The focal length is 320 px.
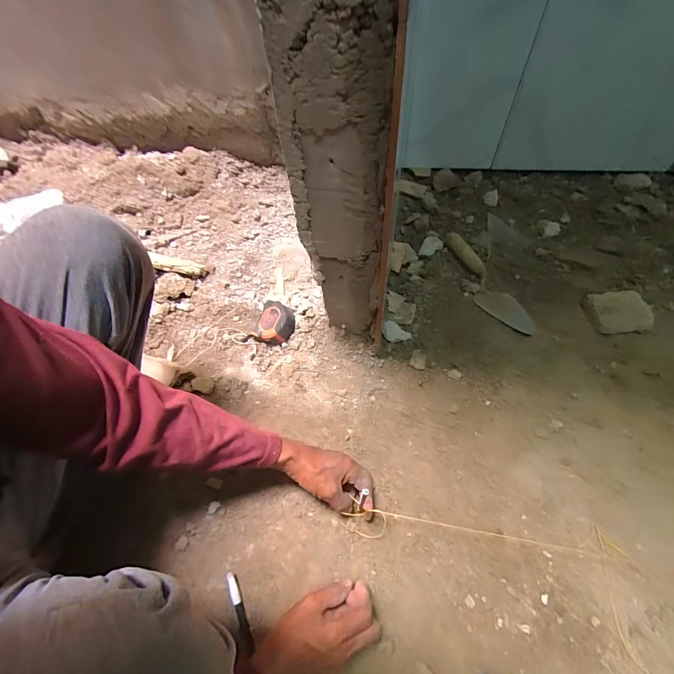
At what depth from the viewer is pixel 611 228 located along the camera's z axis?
0.86 meters

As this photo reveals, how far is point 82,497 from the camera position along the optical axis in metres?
0.49

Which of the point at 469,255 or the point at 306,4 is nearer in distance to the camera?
the point at 306,4

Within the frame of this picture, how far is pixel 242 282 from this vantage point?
0.84m

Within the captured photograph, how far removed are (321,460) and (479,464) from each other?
285mm

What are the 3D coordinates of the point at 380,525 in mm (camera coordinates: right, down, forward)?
(67, 293, 504)

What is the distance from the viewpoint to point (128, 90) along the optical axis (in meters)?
1.05

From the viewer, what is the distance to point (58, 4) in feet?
2.93

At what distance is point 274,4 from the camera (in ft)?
0.88

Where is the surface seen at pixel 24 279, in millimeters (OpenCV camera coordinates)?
(-305, -56, 317)

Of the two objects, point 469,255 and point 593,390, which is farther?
point 469,255

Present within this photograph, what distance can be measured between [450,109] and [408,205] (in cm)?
34.0

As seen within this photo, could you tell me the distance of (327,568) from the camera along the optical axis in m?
0.47

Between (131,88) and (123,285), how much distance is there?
1.10 m

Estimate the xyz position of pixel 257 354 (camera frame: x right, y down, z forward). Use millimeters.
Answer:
(-171, 37, 697)

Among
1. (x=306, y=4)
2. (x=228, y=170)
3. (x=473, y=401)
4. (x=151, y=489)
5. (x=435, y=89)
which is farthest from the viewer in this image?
(x=228, y=170)

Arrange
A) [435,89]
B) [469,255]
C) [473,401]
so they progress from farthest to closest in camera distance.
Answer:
1. [435,89]
2. [469,255]
3. [473,401]

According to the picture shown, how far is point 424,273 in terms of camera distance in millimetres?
796

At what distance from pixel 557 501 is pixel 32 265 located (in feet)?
2.48

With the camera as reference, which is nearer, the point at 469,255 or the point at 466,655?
the point at 466,655

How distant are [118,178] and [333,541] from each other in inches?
48.16

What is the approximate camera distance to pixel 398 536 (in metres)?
0.50

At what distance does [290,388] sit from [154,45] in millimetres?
1076
